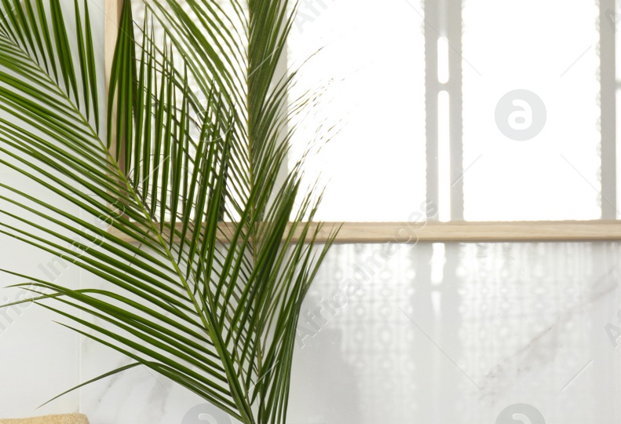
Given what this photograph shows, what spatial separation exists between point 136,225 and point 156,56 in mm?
217

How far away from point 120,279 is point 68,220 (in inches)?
7.5

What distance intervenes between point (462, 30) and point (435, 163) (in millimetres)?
167

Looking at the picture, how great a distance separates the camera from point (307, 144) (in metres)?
1.19

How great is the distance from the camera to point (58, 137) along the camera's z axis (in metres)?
1.10

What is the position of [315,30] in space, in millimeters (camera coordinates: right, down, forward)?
(8, -220, 1202)

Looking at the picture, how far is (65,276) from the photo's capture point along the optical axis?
1176 millimetres

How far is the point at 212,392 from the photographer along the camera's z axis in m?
1.07

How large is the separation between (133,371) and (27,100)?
334mm

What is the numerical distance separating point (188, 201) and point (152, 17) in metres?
0.28

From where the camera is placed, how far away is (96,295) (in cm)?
118

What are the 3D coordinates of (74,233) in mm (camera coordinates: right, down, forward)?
(-265, 25, 1117)

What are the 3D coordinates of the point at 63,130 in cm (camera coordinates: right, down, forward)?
(-27, -9, 110)

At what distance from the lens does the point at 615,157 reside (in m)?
1.18

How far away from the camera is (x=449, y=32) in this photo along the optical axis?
3.93 feet

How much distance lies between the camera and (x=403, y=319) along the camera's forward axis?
1.16m

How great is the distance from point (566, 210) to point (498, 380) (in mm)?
222

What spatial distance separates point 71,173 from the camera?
3.69ft
